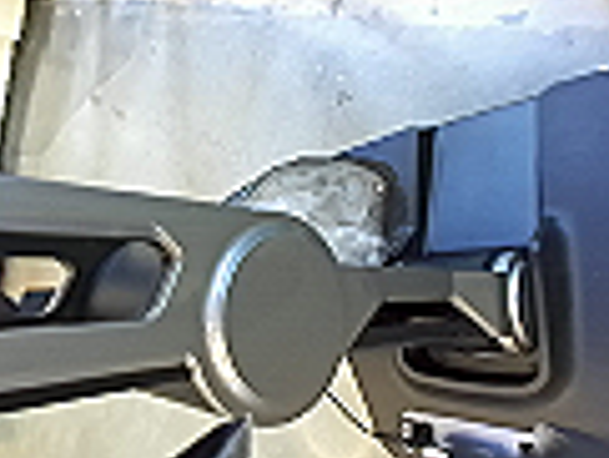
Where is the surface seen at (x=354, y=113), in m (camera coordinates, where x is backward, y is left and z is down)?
(-1.133, -0.127, -0.291)

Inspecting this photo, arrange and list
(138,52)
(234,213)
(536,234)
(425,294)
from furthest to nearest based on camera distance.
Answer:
(138,52), (536,234), (425,294), (234,213)

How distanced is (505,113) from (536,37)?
1.056ft

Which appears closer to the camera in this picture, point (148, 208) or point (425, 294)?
point (148, 208)

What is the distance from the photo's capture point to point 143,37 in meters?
2.132

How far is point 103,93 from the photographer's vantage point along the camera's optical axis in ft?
7.925

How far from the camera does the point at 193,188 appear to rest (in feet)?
5.436

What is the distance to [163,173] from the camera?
184.4cm

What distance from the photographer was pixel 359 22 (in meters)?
1.168

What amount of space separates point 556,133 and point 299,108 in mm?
839

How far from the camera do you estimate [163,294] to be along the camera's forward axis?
0.237m

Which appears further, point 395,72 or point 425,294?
point 395,72

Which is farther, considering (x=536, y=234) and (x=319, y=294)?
(x=536, y=234)

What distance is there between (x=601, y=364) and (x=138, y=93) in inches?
82.46

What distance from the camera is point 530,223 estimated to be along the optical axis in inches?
21.91

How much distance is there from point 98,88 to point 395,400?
241.0 centimetres

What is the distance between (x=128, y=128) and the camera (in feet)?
7.013

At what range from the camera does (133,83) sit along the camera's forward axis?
2152 mm

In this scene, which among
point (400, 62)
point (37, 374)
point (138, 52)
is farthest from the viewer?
point (138, 52)

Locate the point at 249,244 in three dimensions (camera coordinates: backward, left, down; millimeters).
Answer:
(-264, 32, 9)

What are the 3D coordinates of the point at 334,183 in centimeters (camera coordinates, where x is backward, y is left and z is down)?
(-53.1, -3.6, -5.3)

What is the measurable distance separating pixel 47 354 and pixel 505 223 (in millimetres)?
537

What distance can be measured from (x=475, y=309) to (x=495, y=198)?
0.618 feet
